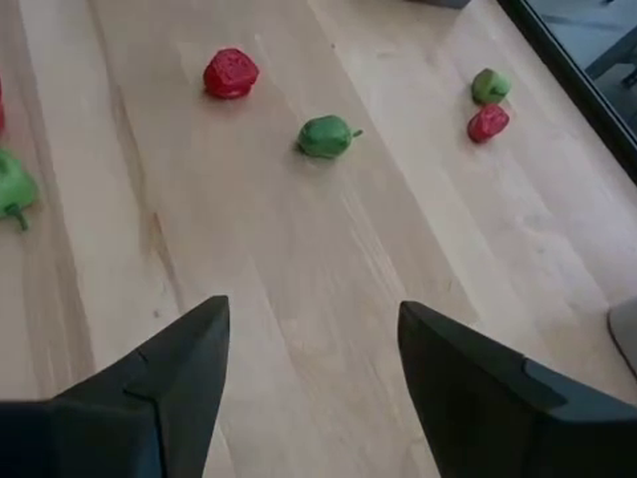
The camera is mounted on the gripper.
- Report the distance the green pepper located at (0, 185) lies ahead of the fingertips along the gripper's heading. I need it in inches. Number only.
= 3.9
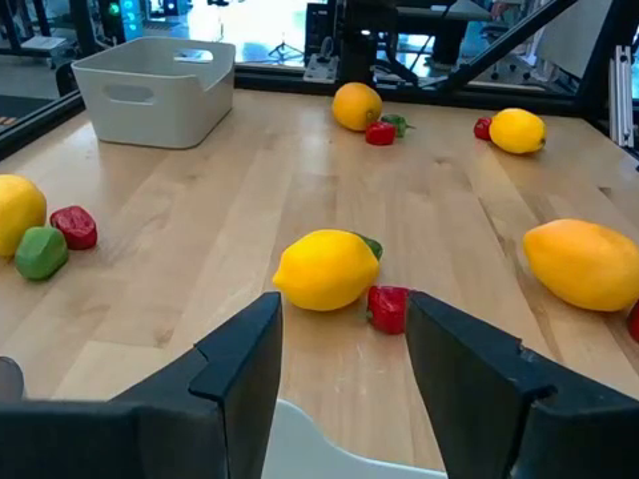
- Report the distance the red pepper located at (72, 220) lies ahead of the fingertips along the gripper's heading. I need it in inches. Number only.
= 8.3
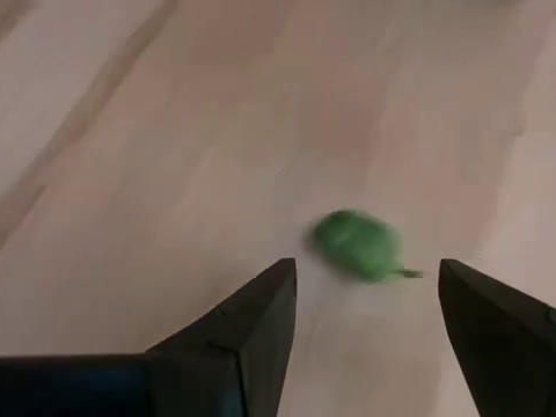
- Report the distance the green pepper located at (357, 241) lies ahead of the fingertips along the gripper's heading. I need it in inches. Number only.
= 1.6
